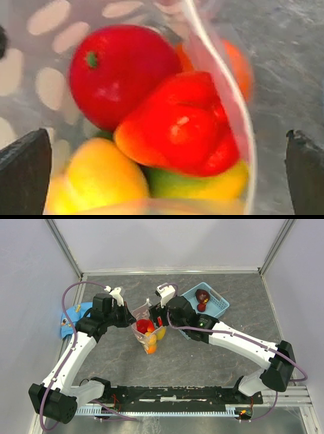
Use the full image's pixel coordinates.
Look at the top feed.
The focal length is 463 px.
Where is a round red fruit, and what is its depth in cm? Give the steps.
Location: (118, 73)
Opposite edges: (77, 103), (157, 33)
Size in the image = √((157 − 77)² + (103 − 33)²) = 106 px
Real size ≈ 7.2 cm
Depth = focal length × real size ÷ size in the image = 463 × 7.2 ÷ 106 = 31.4 cm
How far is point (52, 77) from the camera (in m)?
0.301
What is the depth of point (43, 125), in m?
0.296
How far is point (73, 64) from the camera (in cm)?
31.3
